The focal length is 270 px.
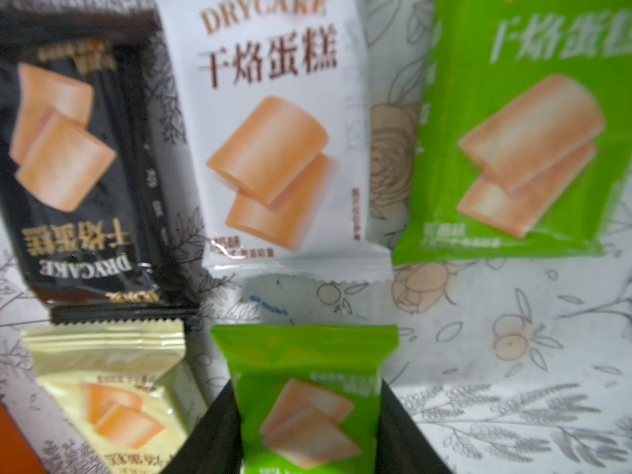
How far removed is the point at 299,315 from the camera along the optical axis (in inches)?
3.58

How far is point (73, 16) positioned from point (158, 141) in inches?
1.31

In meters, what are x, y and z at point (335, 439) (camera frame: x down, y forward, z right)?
(0.052, 0.074, 0.005)

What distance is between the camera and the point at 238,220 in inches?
2.64

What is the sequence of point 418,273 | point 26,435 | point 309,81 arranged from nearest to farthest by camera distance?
point 309,81 < point 418,273 < point 26,435

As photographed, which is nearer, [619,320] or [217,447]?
[217,447]

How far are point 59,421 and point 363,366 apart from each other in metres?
0.142

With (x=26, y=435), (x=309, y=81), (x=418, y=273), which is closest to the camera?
(x=309, y=81)

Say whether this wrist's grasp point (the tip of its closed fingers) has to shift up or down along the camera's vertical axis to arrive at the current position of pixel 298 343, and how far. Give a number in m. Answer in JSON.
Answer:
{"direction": "up", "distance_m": 0.023}

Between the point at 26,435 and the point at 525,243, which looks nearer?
the point at 525,243

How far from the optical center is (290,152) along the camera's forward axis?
62 millimetres

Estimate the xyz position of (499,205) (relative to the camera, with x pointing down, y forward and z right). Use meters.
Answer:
(-0.007, 0.065, 0.044)

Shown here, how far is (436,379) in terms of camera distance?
3.76 inches

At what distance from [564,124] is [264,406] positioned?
0.311 feet

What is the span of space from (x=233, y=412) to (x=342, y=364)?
34 millimetres

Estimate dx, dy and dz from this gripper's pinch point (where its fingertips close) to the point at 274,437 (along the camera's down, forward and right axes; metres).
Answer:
(0.002, -0.021, -0.008)

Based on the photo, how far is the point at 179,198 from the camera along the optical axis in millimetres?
81

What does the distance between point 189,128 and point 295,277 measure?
1.96 inches

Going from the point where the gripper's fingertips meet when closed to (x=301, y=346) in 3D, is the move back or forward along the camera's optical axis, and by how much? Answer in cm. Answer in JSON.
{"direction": "back", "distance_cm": 2.3}

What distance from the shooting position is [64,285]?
0.243 ft

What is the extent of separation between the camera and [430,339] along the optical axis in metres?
0.091

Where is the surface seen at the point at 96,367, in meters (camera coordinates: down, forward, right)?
(0.038, 0.080, -0.069)

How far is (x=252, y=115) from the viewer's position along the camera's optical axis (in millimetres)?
60

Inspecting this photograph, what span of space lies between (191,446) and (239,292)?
0.040m

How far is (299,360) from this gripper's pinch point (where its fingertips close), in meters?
0.032

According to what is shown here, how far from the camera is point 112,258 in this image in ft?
0.231

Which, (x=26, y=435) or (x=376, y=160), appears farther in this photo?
(x=26, y=435)
